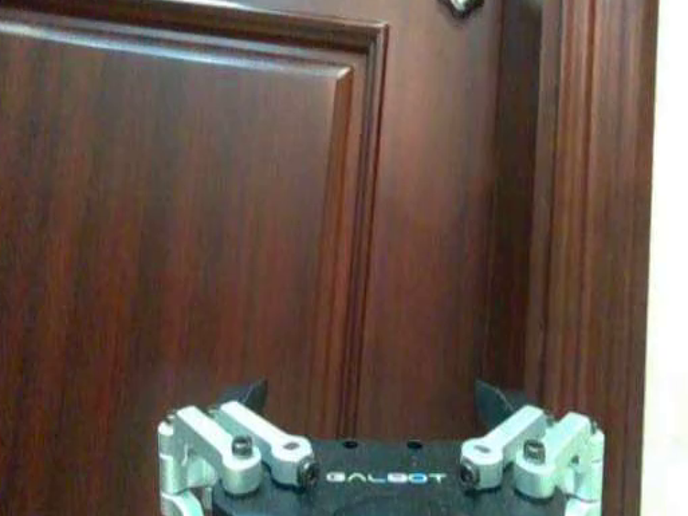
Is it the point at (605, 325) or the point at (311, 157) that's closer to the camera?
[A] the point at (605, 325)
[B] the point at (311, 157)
[A]

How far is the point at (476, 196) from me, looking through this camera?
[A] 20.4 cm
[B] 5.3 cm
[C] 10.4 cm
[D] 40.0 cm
[D]

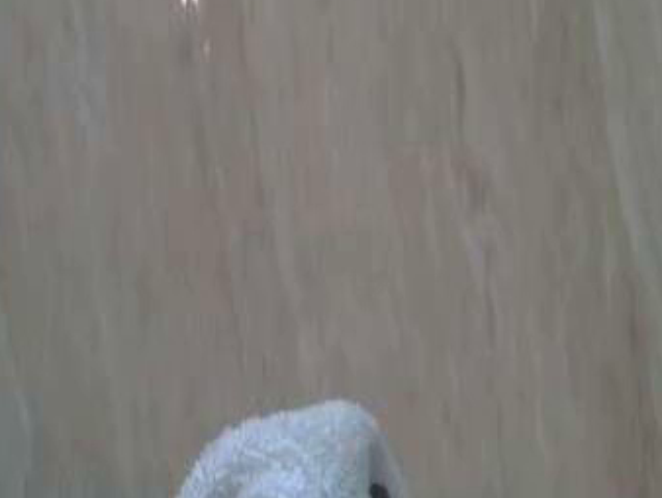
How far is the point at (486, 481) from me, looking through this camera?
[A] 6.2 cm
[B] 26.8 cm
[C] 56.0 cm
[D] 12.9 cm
[B]

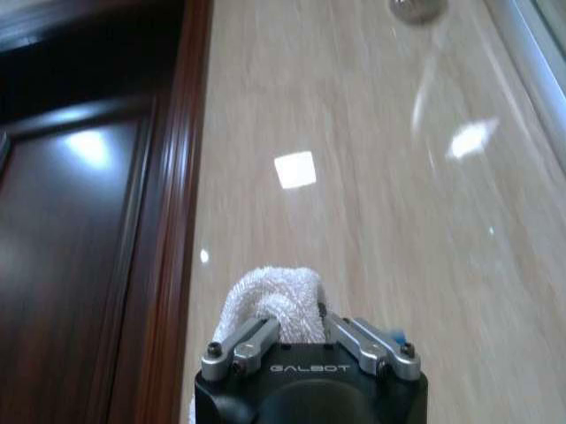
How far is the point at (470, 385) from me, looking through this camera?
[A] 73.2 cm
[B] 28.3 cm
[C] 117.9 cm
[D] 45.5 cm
[B]

